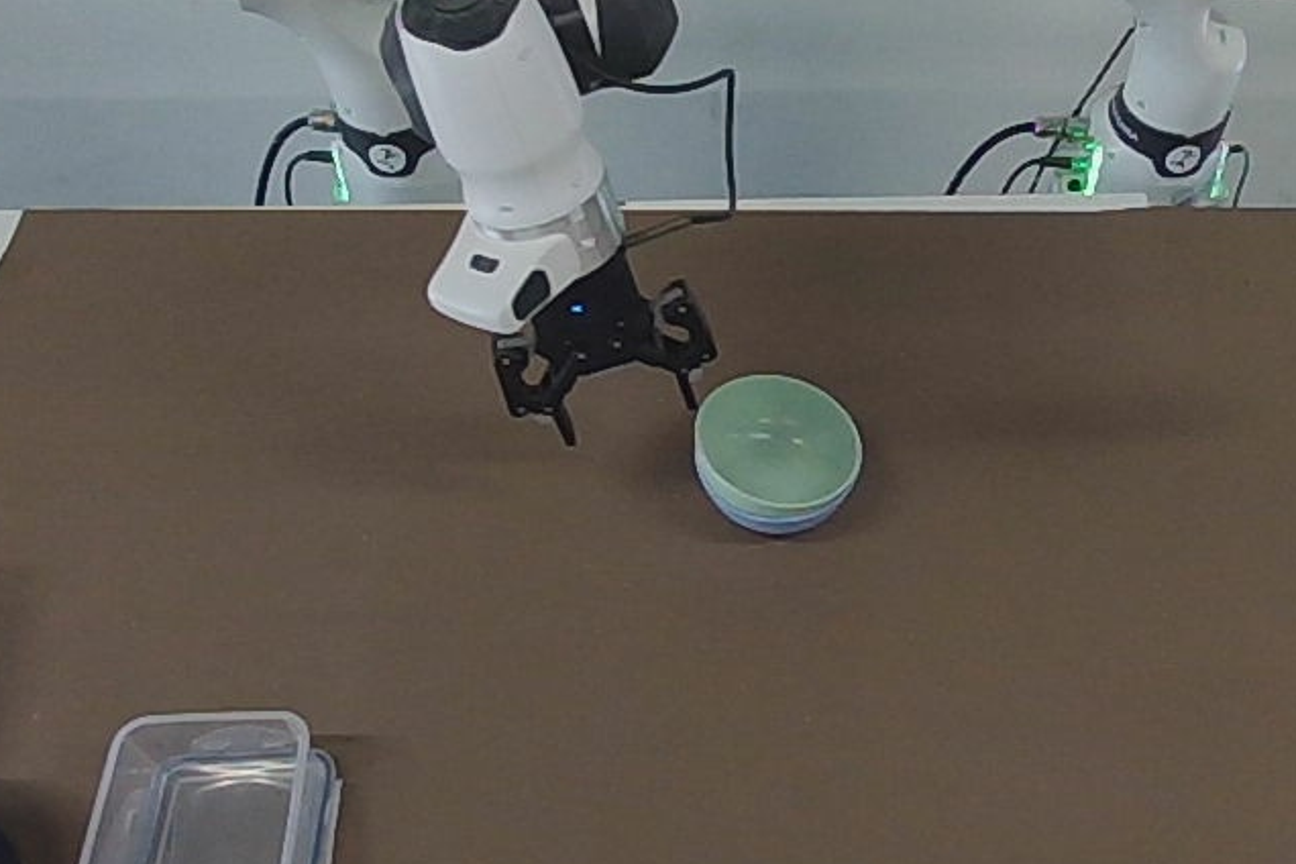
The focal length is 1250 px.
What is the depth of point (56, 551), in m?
1.00
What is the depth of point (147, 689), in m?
0.94
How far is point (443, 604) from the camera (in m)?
0.99
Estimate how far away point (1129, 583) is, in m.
1.01
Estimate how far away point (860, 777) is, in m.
0.91
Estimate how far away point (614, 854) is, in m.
0.88
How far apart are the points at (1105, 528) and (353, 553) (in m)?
0.61
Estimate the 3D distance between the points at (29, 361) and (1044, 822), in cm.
95.2
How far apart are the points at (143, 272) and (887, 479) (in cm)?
72.7
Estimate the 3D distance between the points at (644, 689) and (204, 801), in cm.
31.9
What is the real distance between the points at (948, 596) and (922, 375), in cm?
22.6
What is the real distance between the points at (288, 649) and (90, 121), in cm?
132.9
